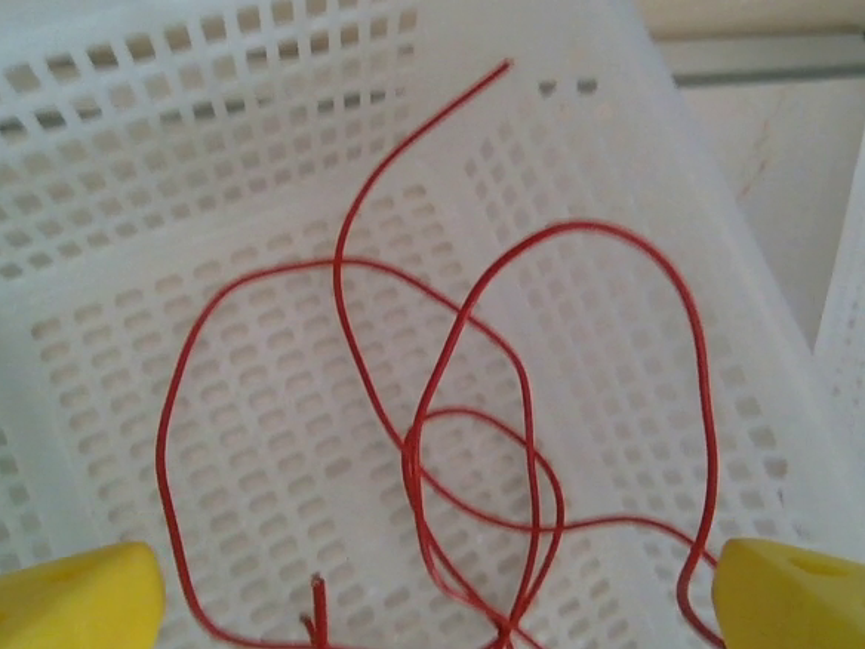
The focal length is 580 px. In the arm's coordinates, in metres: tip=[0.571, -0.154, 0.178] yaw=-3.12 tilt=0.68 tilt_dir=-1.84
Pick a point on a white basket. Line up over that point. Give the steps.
White basket: pixel (101, 119)
Where the gripper would land: (358, 512)
Gap right in the picture ≈ -0.085 m
Gap up in the picture ≈ 0.123 m
Picture right, in the arm's axes = (cos(yaw), sin(yaw)) = (cos(-3.12), sin(-3.12)) = (-1.000, -0.022)
Picture up, in the arm's axes = (-sin(yaw), cos(yaw)) = (0.022, -1.000)
Move = gap right * picture right + gap up * picture up = -0.085 * (-1.000, -0.022) + 0.123 * (0.022, -1.000) = (0.088, -0.121) m
Goal = tip + move = (0.571, -0.154) + (0.088, -0.121) = (0.659, -0.275) m
Distance to move = sqrt(0.088^2 + (-0.121)^2) = 0.150 m
Lined up to begin with (within 0.02 m)? 0.150 >= 0.02, so no
